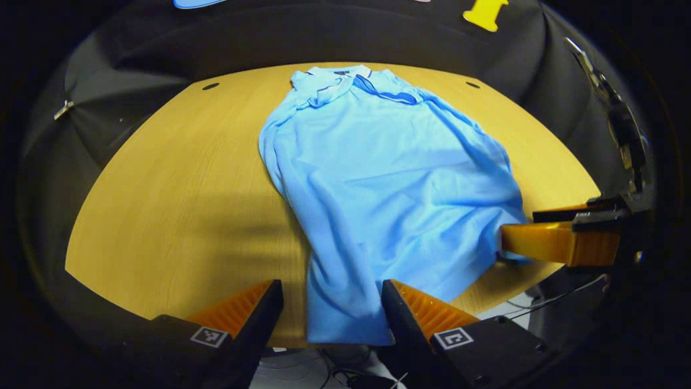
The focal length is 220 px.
### please estimate depth for the wooden table at (176,184)
Answer in m.
Approx. 0.202 m

### Tell me how far into the scene the surface at (364,123) sits, measured from the camera. Answer in m.
Approx. 0.285 m

### Find the distance between the light blue polo shirt at (388,184) and the camera. Answer in m.
Approx. 0.205 m

